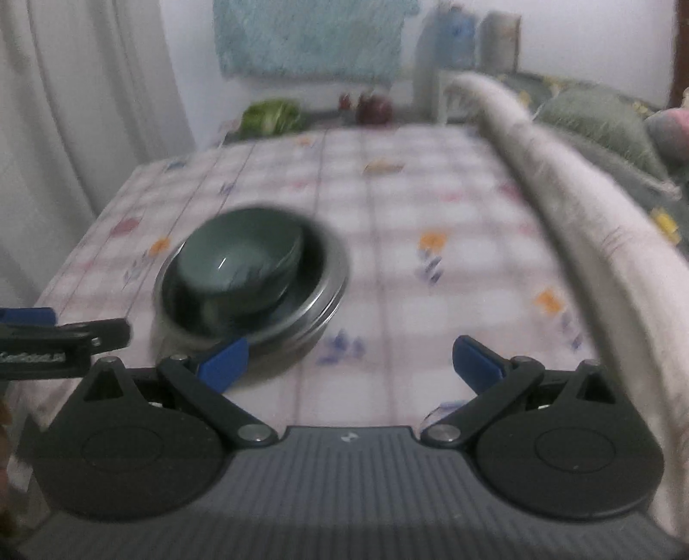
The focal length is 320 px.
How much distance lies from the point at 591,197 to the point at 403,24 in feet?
6.394

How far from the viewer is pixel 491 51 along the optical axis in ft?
5.191

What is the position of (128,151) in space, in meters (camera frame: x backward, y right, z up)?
(-1.397, -1.221, 0.609)

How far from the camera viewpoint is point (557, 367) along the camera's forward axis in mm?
226

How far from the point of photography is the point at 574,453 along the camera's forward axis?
0.041 metres

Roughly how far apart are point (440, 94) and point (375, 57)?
0.501 m

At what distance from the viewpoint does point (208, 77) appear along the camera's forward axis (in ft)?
5.679

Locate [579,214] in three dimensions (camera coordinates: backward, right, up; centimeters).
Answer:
(-32.0, 28.4, 5.8)

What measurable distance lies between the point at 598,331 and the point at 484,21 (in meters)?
2.112

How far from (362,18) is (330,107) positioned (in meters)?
0.682

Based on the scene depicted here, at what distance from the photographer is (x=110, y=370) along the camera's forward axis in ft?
0.224

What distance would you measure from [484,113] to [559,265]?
435 mm

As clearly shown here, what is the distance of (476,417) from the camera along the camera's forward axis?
60 mm

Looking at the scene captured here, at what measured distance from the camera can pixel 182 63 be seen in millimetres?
1416

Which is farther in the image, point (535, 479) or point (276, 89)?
point (276, 89)

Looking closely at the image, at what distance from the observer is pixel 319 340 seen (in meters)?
0.276

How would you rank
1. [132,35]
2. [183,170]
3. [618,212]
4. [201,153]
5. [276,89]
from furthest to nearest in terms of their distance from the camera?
1. [276,89]
2. [132,35]
3. [201,153]
4. [183,170]
5. [618,212]

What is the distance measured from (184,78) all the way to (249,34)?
0.562m

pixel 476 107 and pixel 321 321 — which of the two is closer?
pixel 321 321

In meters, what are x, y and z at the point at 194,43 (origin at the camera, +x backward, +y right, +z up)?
(-1.488, -0.961, 1.361)

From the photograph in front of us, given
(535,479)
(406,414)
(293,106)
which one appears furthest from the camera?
(293,106)

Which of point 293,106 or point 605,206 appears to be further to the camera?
point 293,106

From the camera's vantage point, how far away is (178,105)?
4.909ft
